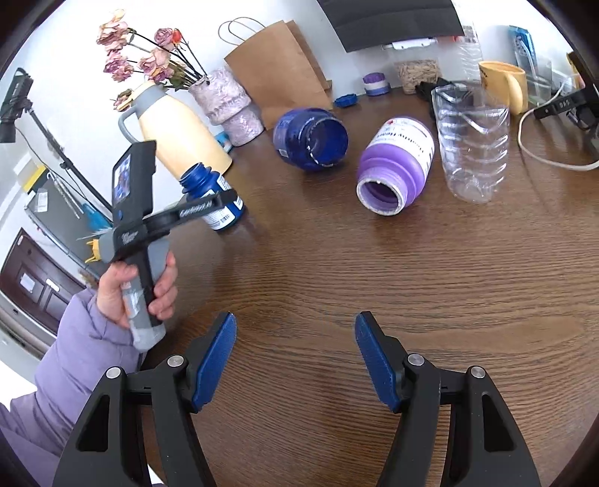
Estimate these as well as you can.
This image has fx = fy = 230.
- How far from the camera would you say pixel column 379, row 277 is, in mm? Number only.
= 171
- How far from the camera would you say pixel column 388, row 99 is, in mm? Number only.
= 378
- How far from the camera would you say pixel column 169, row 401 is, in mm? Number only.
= 53
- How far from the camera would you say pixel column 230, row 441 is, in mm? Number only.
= 136
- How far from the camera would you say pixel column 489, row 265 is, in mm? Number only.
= 126
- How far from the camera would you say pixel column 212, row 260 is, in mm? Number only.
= 298
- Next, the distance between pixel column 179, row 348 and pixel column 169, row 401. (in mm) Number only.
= 211
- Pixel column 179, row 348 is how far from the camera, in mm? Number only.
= 228
